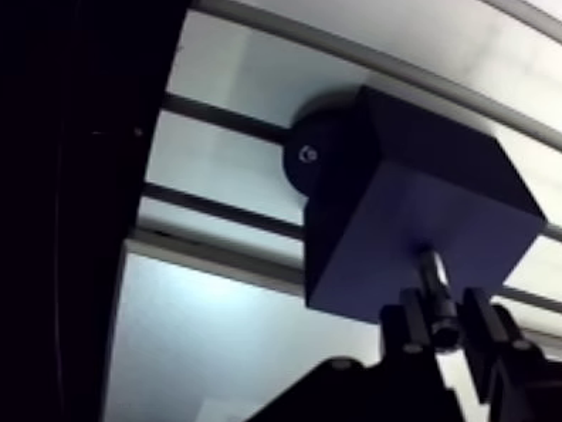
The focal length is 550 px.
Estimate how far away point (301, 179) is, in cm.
25.2
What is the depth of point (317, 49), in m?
0.227
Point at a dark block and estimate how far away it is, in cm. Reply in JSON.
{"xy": [420, 186], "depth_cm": 19.2}
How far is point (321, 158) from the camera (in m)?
0.246
